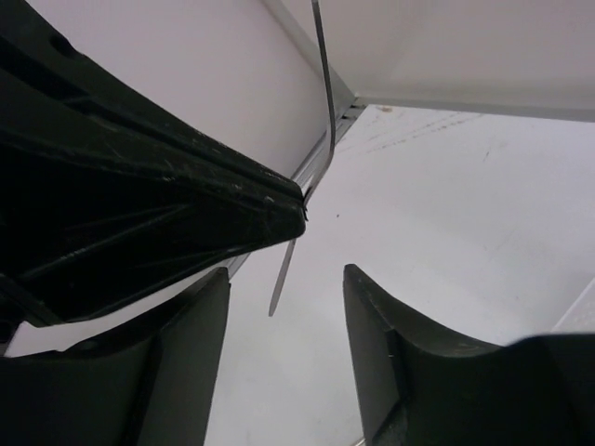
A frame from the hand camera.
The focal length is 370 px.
Let me know the depth of the spot at (x=147, y=61). In cm, please. 61.4 cm
What is the depth value of the slim silvery strip at pixel (x=282, y=280)? In cm, please. 54.9 cm
how far is it the spot at (x=84, y=71) to the slim silvery strip at pixel (x=282, y=280)
In cm, please. 47.0 cm
What is the Euclidean distance between the spot at (x=228, y=373) and the spot at (x=191, y=19)? In cm, please. 58.9 cm
How far does the camera sit from the spot at (x=228, y=373)? In cm, please. 53.7 cm
How far off is the spot at (x=379, y=221) from whoever took this picture? In cm, please. 51.0 cm
For the spot at (x=191, y=19) and the spot at (x=213, y=332), whose distance to the camera is larger? the spot at (x=191, y=19)
